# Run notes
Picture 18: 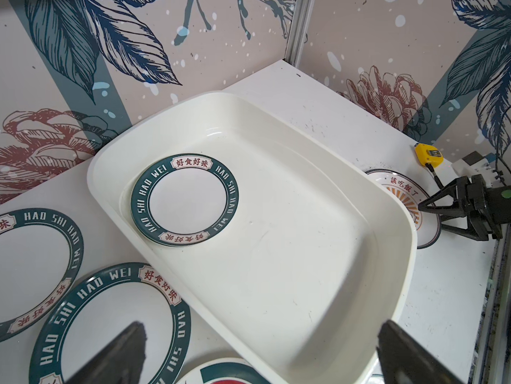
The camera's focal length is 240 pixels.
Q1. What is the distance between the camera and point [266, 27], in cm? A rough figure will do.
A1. Roughly 68 centimeters.

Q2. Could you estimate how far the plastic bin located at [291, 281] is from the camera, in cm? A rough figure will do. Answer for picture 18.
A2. It's roughly 38 centimeters from the lens.

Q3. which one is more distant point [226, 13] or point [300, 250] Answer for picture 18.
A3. Point [226, 13], I'd say.

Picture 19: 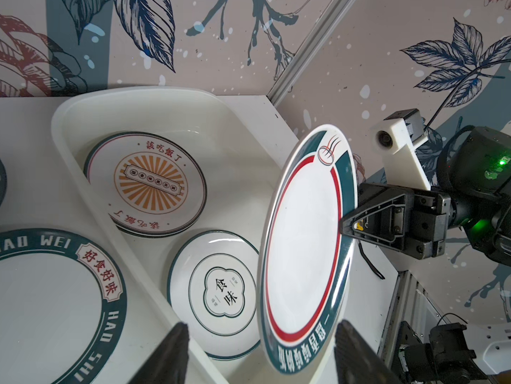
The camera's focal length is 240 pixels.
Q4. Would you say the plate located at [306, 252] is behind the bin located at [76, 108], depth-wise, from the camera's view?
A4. no

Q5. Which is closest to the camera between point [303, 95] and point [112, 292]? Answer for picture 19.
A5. The nearer one is point [112, 292].

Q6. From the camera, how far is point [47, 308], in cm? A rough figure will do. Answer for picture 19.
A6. I'd say 26 centimeters.

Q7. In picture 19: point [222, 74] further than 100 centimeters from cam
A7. no

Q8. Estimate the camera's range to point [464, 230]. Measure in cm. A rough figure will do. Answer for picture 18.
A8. That's 43 centimeters.

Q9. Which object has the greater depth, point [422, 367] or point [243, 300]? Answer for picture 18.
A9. The more distant is point [243, 300].

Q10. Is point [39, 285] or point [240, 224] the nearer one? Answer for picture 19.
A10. Point [39, 285] is nearer.

